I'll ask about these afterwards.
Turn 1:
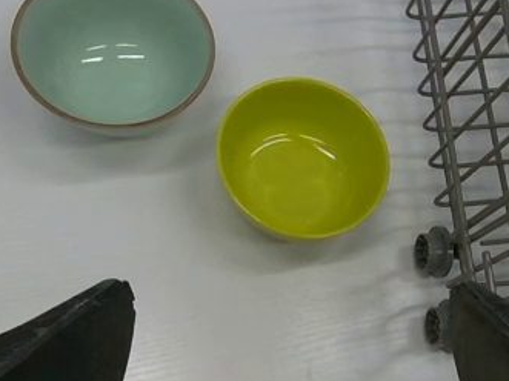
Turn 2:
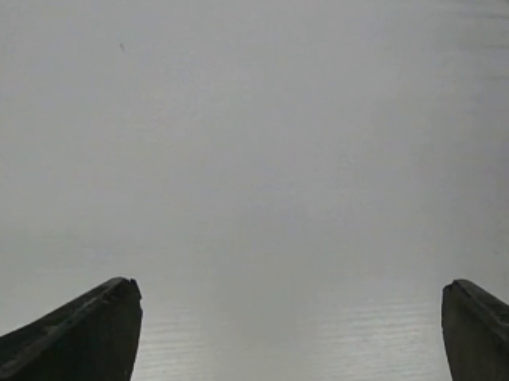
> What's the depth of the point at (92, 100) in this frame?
About 42.1 centimetres
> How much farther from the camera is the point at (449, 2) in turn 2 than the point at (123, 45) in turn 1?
6.7 centimetres
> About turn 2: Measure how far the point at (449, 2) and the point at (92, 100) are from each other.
About 29.4 centimetres
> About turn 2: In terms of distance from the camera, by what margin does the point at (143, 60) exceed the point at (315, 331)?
About 5.8 centimetres
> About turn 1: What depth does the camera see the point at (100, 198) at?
About 40.7 centimetres
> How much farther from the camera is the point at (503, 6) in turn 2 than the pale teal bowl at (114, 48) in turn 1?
7.3 centimetres
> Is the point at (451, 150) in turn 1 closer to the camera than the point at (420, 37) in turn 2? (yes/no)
Yes
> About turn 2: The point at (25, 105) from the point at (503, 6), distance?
About 38.3 centimetres
